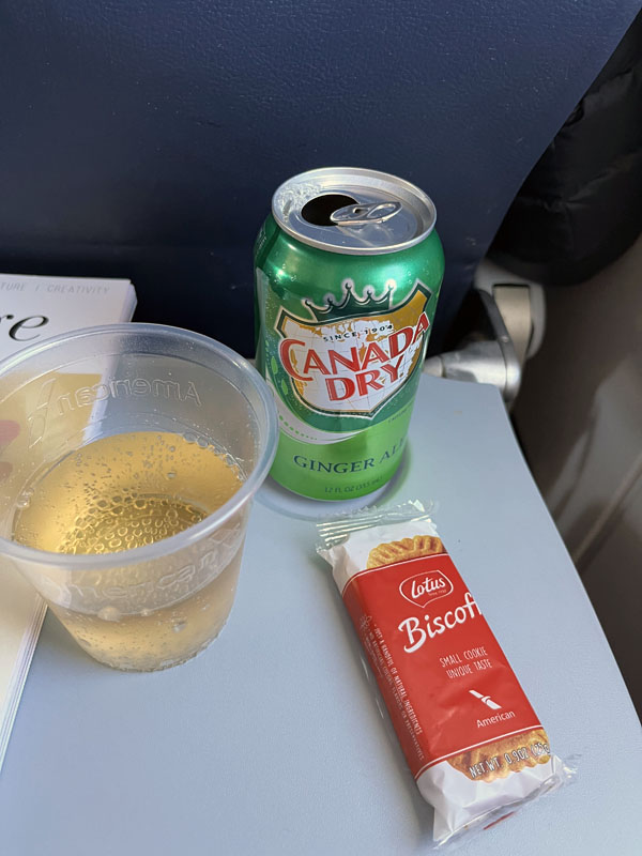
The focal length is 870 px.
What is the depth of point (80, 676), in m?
0.301
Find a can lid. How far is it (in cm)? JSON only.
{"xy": [353, 210], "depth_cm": 30.0}
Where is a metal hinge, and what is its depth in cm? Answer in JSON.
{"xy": [494, 332], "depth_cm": 43.8}
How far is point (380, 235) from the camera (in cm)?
29.2
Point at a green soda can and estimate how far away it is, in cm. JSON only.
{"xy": [345, 324], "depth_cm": 28.9}
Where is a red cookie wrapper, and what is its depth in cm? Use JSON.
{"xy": [438, 670], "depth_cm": 29.3}
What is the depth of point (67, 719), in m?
0.291
